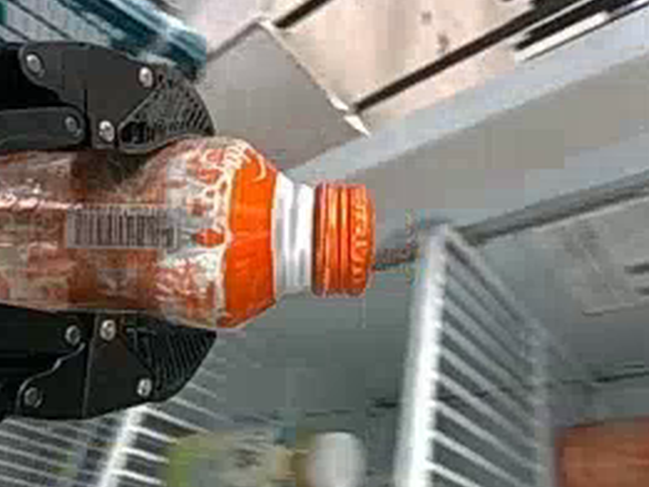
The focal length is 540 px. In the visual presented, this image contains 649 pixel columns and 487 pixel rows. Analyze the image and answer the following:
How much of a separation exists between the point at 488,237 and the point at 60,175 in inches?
11.72

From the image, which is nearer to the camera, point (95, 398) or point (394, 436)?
point (95, 398)

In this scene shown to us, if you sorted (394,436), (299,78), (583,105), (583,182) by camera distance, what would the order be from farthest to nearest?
(299,78)
(394,436)
(583,182)
(583,105)

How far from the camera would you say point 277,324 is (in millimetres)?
568

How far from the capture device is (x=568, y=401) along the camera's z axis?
510 mm

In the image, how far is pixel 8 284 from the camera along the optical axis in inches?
5.75

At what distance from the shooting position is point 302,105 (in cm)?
129.5

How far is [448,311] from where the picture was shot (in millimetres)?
357

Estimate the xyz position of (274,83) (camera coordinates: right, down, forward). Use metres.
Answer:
(-0.112, -0.374, 1.266)

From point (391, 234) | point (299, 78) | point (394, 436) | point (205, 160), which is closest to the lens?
point (205, 160)

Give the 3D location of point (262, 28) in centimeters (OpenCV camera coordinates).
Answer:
(-12.8, -45.5, 114.4)

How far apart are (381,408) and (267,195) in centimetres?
61.9

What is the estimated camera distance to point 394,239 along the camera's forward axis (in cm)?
40.9

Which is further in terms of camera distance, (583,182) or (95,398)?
(583,182)

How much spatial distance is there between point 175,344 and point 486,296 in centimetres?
28.8

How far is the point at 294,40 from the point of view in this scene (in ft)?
4.108

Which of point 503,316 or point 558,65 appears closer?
point 558,65

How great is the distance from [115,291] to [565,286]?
0.367 m

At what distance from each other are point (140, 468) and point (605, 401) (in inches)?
18.08

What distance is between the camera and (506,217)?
14.24 inches

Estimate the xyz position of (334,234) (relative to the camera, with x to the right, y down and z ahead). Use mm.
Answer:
(3, -2, 144)

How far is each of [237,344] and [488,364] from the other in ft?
1.020

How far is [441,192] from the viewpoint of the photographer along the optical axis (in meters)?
0.356
